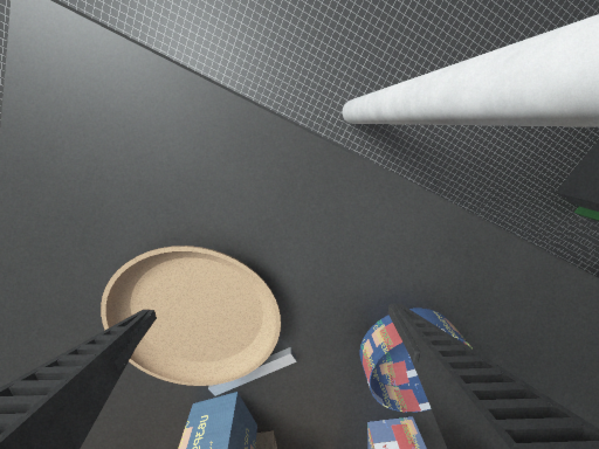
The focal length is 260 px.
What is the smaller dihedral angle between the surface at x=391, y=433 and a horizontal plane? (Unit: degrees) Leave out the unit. 90
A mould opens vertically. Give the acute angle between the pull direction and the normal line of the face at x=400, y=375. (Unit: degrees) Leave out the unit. 0
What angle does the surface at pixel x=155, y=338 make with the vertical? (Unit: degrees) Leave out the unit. 89
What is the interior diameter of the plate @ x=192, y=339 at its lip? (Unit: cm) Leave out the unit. 14.9
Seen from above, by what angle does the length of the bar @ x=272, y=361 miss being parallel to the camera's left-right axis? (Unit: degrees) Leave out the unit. 27
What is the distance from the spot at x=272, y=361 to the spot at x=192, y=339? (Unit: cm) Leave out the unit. 8.3
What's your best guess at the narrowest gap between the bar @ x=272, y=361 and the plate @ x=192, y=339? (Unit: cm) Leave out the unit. 0.9
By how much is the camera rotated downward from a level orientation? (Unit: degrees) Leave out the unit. 68
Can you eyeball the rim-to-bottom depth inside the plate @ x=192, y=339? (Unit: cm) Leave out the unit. 1.3
